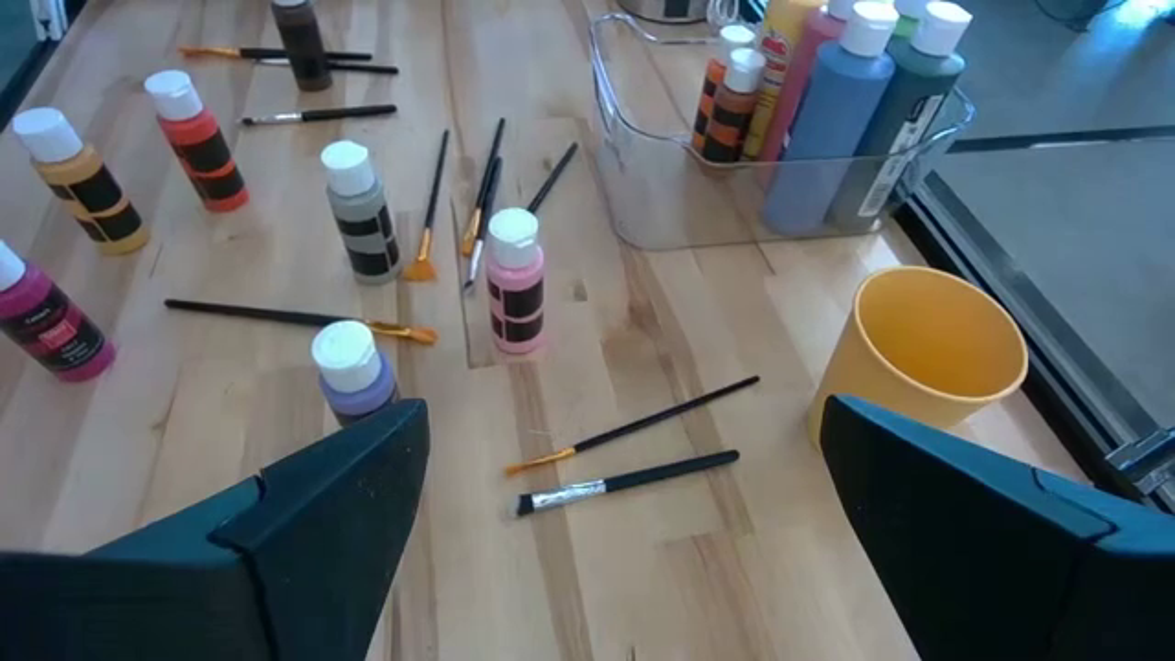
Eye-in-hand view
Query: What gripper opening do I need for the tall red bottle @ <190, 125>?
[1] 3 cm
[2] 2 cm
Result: [1] 3 cm
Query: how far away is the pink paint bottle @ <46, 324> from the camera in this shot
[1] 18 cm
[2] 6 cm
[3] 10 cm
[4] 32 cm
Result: [4] 32 cm
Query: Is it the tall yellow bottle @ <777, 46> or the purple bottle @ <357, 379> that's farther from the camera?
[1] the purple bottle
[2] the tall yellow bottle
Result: [2] the tall yellow bottle
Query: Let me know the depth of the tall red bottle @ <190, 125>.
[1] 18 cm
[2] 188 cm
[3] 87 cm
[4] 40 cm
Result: [4] 40 cm
